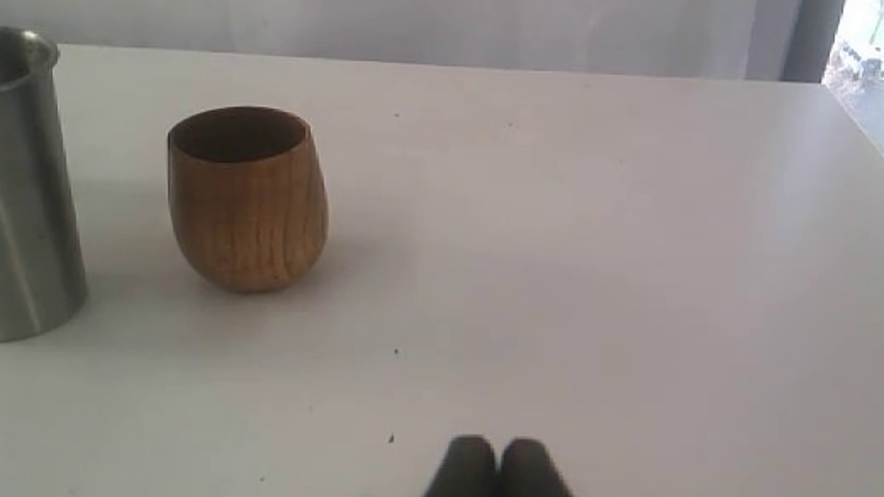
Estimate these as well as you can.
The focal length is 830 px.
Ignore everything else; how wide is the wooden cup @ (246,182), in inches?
About 3.2 in.
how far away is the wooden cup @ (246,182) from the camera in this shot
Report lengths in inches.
About 16.3 in.
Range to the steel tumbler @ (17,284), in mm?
About 394 mm.
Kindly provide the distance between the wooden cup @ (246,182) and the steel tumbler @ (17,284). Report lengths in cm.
About 11.4 cm.
